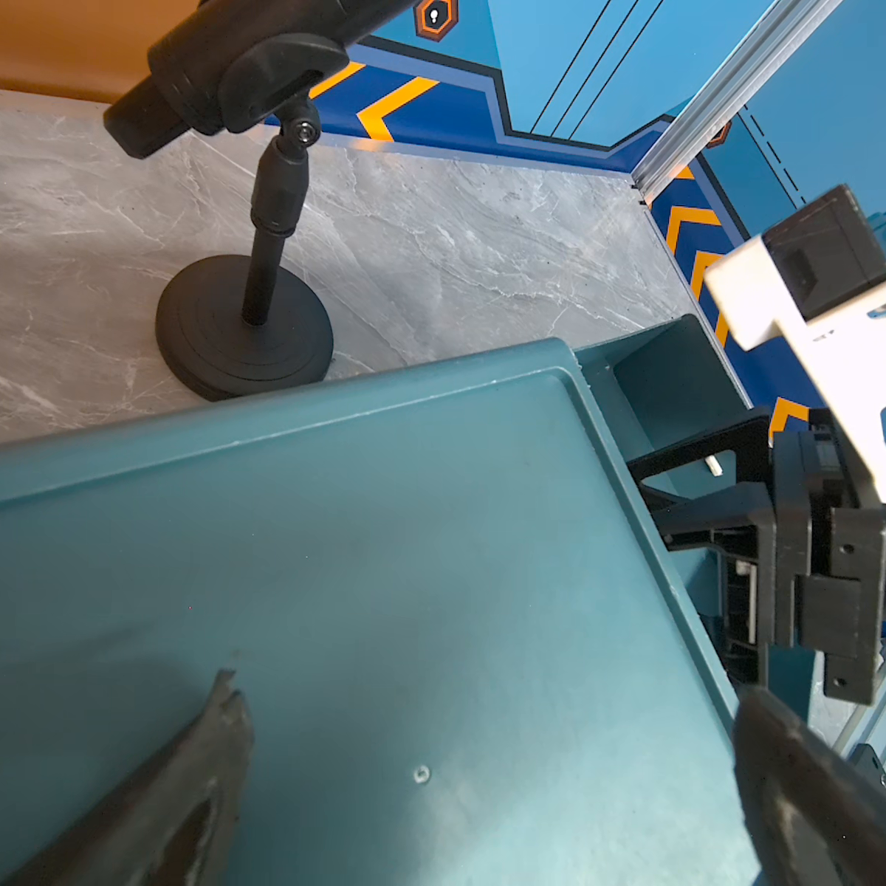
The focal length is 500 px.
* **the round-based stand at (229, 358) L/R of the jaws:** left
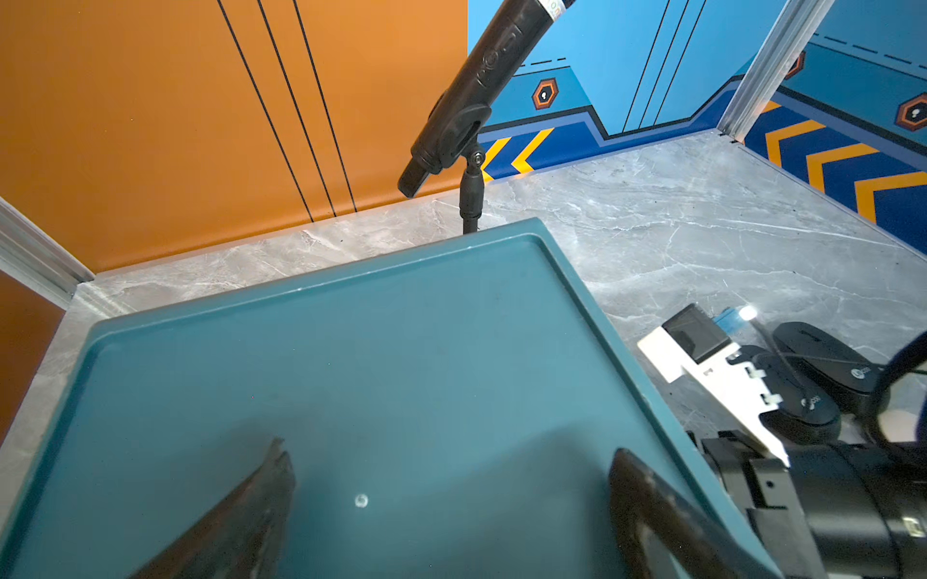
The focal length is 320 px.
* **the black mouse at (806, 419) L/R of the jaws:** right
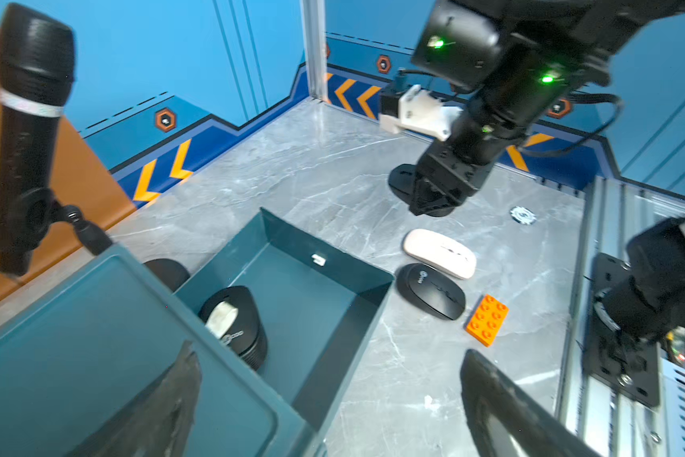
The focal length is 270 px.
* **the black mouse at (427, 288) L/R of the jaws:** right
